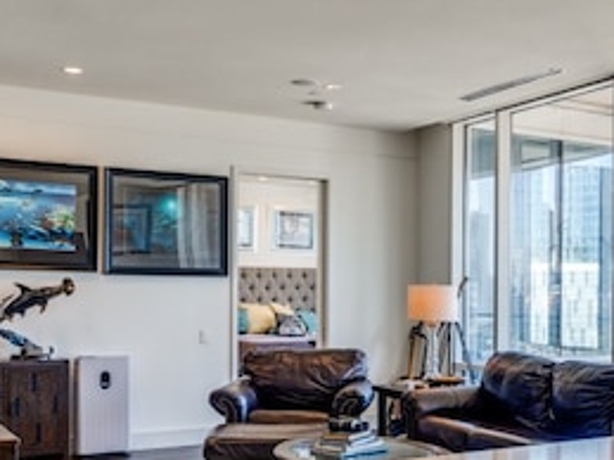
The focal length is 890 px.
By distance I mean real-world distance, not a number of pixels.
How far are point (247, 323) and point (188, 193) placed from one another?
2.51m

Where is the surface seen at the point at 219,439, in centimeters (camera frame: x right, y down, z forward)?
(-50, 123, 521)

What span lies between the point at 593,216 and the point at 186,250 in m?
3.49

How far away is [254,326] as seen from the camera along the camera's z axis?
10052 mm

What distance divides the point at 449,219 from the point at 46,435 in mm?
3900

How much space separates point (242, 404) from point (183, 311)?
207 cm

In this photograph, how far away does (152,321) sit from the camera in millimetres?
7795

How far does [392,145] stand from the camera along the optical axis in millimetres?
8812

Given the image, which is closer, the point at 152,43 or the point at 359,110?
the point at 152,43

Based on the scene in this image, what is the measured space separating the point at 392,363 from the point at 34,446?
3.39 meters

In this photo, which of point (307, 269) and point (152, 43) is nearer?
point (152, 43)

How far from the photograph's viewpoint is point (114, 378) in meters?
7.39

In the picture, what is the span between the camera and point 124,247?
7.75 m

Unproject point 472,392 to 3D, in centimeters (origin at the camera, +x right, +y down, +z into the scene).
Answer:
(115, 113, 600)

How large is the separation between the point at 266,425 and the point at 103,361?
7.08ft

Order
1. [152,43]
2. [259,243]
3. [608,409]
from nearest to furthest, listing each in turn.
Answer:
[608,409]
[152,43]
[259,243]

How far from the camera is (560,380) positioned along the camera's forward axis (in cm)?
532

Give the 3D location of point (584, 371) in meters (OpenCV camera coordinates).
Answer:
(1.69, 0.86, 5.19)

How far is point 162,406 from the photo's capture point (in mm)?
7774

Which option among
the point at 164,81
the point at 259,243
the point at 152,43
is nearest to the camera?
the point at 152,43

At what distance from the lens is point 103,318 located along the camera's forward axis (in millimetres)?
7647

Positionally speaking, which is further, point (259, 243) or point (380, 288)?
point (259, 243)

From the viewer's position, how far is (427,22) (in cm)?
525
